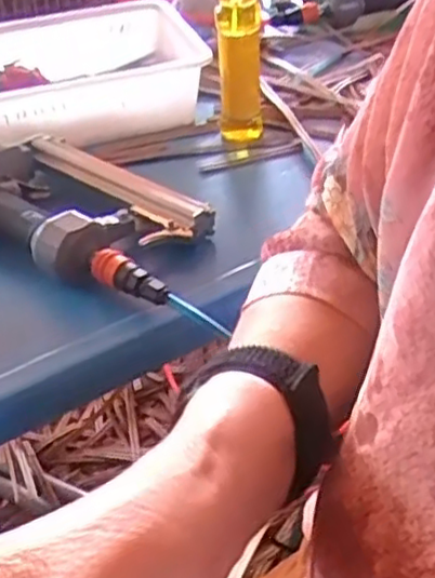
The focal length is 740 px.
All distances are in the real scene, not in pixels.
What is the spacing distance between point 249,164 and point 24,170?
21.9 cm

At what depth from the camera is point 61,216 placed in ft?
1.908

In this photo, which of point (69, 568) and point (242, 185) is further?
point (242, 185)

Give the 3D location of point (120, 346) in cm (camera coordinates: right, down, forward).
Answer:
(-7.0, 4.1, 53.6)

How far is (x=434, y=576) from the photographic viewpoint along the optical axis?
23.3cm

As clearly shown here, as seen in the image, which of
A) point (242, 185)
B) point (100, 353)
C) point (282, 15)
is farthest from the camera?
point (282, 15)

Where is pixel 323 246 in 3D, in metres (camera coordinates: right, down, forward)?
(0.050, -0.020, 0.350)

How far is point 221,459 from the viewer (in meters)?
0.244

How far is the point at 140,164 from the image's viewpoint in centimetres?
73.3

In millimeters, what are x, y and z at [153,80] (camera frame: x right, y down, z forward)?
(-66, -215, 763)

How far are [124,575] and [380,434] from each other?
9.6 centimetres

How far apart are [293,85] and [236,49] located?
0.594 ft

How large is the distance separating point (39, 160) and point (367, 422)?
0.521m

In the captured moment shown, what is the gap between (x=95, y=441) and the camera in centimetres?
107.3

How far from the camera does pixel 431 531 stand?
0.771ft

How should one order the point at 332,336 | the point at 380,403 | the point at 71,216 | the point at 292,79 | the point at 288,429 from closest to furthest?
the point at 380,403, the point at 288,429, the point at 332,336, the point at 71,216, the point at 292,79

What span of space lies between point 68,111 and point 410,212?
54.4 cm

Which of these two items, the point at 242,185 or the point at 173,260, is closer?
the point at 173,260

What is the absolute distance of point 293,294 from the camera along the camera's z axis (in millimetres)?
333

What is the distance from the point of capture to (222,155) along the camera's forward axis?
0.757 metres

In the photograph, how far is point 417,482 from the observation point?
23.8 cm

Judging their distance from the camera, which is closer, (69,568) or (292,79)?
(69,568)

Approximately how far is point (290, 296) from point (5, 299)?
1.167 feet
